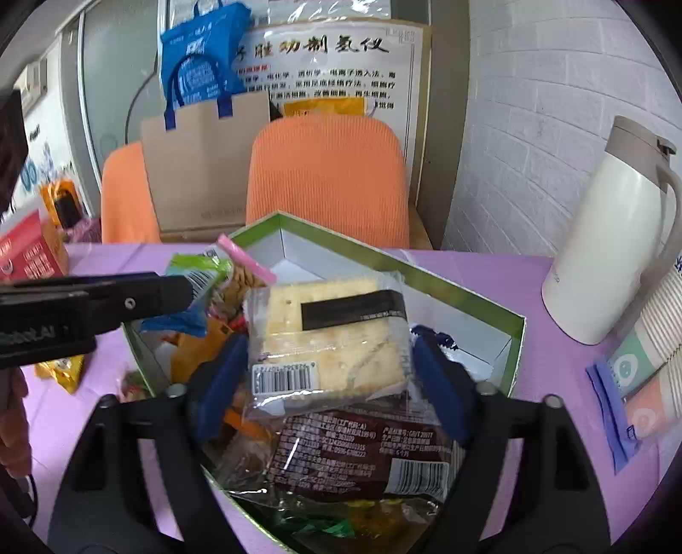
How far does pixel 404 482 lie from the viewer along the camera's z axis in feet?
0.251

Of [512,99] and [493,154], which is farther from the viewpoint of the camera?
[493,154]

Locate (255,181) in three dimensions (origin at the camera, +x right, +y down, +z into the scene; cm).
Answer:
(-16.5, -19.3, 54.7)

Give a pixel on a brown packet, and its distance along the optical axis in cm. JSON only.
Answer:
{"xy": [367, 452], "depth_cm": 9.0}

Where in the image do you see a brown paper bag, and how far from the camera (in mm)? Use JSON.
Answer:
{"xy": [200, 171], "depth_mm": 630}

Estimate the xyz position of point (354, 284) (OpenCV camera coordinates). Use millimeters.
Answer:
(12, 8, 122)

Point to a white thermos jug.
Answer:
[605, 239]

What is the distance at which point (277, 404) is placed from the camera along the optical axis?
3.60 inches

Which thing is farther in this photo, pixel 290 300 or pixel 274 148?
pixel 274 148

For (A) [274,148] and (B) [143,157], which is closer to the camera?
(A) [274,148]

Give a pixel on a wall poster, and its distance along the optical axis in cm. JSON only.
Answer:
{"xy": [337, 64], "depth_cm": 63.1}

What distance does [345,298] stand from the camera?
0.382ft

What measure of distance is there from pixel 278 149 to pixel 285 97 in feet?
1.185

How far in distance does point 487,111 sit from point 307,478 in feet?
2.694

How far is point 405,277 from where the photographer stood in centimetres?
21.8

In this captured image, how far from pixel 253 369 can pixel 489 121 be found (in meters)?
0.771

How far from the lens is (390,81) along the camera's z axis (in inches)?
25.78

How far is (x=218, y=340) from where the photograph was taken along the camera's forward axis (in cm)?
15.0

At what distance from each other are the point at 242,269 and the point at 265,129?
0.443 metres

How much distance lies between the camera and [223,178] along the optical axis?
648 millimetres

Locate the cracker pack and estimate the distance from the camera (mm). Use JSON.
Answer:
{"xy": [330, 337], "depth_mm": 105}

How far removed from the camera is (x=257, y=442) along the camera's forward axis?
117 millimetres
